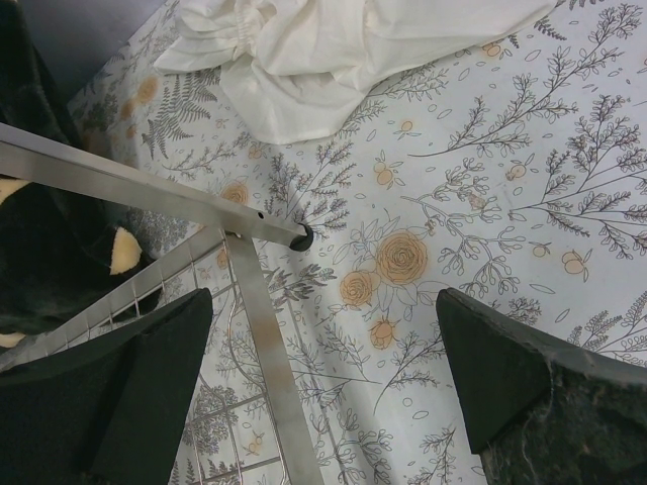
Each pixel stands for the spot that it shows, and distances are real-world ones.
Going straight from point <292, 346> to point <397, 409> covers 0.097m.
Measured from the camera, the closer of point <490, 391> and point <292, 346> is point <490, 391>.
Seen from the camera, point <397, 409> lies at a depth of 0.269m.
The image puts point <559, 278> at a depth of 0.235m.
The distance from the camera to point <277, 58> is 0.339m.
